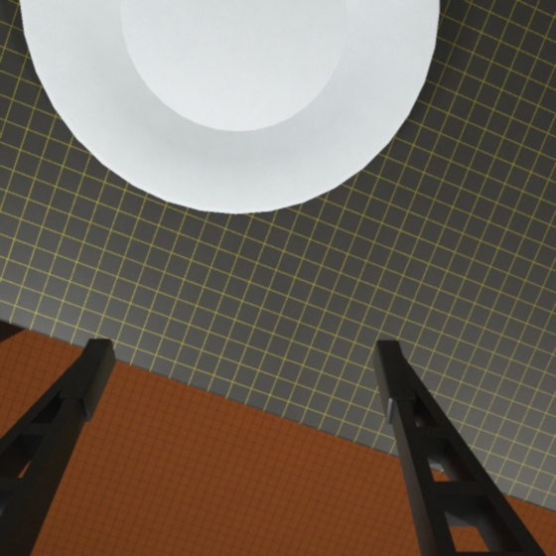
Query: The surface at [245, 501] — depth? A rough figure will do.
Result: 1317mm
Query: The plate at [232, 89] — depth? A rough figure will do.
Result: 312mm
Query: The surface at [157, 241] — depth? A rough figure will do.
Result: 325mm
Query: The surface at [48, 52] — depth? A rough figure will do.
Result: 288mm
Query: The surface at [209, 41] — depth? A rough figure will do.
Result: 308mm
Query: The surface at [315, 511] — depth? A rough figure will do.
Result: 1333mm
